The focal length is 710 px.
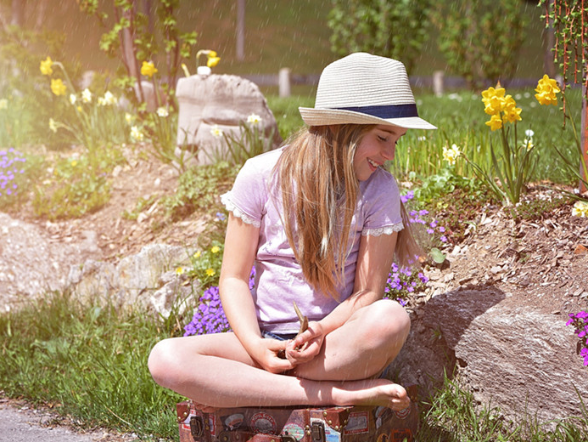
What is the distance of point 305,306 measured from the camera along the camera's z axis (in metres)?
2.66

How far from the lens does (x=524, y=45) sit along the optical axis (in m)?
27.1

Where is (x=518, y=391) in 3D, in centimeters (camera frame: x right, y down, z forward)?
(90, 68, 282)

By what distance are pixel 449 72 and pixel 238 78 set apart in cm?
1440

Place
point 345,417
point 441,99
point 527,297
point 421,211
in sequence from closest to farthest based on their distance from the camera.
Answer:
1. point 345,417
2. point 527,297
3. point 421,211
4. point 441,99

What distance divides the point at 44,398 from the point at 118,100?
3116mm

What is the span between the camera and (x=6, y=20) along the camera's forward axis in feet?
40.4

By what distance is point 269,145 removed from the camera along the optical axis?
4.87 meters

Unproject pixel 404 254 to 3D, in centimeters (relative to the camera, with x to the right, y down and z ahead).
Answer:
(44, 13, 283)

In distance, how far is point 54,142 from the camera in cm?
564

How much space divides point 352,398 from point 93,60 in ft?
59.2

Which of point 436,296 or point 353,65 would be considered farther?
point 436,296

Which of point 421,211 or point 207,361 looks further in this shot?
point 421,211

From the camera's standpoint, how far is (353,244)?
2.67m

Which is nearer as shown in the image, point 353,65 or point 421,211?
point 353,65

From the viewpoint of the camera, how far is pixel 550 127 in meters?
7.02

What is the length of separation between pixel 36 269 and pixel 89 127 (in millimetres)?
1338

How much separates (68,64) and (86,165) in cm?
123

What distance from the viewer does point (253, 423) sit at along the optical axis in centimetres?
258

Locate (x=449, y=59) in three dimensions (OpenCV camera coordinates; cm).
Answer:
(299, -310, 1363)

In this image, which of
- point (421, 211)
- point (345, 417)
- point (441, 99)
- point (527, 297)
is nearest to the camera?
point (345, 417)

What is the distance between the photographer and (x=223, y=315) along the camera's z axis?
3339 millimetres

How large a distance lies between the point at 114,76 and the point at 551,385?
4.39 metres
